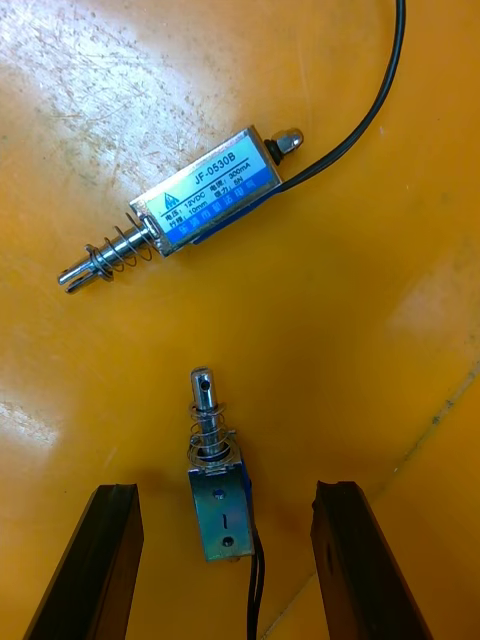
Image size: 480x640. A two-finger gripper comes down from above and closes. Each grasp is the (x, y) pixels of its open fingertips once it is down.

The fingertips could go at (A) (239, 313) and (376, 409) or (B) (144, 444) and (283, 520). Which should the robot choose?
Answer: B

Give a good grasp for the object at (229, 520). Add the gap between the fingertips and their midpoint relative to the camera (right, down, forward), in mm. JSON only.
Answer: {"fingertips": [[148, 457], [280, 434]], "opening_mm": 37, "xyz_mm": [-4, 37, 108]}

